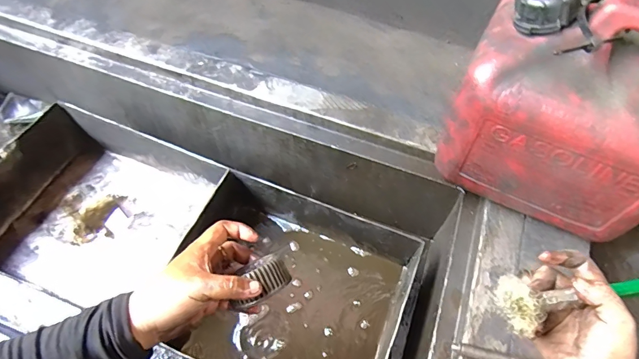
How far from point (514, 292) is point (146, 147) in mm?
640

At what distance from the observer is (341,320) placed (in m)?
0.626

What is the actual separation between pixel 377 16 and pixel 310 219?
0.373 meters

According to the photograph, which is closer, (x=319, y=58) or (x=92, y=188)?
(x=319, y=58)

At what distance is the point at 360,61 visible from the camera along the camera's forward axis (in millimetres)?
647

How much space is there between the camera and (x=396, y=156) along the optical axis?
1.973 ft

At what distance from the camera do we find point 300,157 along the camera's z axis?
660 mm

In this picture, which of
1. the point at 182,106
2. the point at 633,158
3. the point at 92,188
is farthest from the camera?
the point at 92,188

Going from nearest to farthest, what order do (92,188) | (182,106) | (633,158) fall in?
(633,158) → (182,106) → (92,188)

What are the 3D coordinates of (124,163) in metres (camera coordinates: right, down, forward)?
(-0.386, -0.032, 0.802)

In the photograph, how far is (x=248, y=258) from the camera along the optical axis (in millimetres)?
439

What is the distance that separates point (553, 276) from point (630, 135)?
0.480 feet

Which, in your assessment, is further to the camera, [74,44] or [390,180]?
[74,44]

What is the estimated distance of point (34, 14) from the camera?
710mm

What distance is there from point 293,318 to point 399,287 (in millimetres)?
180

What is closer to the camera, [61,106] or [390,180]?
[390,180]

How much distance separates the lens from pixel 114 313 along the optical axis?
1.124 ft

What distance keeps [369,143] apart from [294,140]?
0.121 meters

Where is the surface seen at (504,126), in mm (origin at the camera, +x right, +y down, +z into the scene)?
(189, -54, 394)

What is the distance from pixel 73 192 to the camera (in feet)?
2.480

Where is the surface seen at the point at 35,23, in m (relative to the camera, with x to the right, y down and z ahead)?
(-0.489, -0.269, 0.711)

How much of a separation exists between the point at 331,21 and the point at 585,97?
0.453m

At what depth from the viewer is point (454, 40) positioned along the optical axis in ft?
2.198
